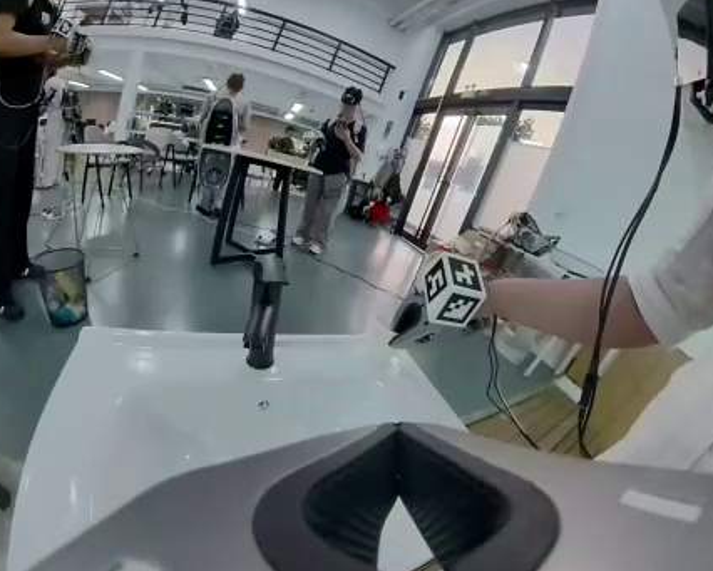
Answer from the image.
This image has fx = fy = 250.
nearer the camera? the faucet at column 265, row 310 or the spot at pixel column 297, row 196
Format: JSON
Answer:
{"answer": "faucet at column 265, row 310"}
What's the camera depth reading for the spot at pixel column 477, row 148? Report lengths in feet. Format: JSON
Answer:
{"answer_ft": 10.1}
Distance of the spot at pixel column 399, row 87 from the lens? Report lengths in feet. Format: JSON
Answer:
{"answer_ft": 13.3}
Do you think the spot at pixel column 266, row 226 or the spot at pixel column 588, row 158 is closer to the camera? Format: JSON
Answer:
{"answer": "spot at pixel column 588, row 158"}
